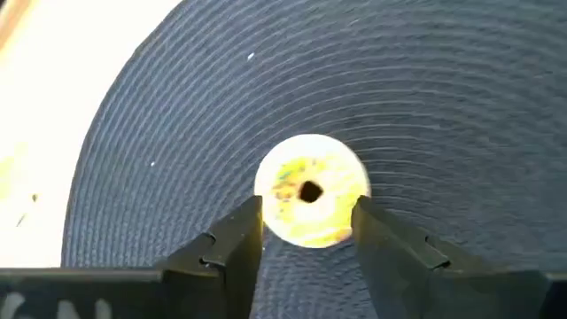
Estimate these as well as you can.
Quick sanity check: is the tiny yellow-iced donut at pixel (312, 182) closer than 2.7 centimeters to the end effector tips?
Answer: Yes
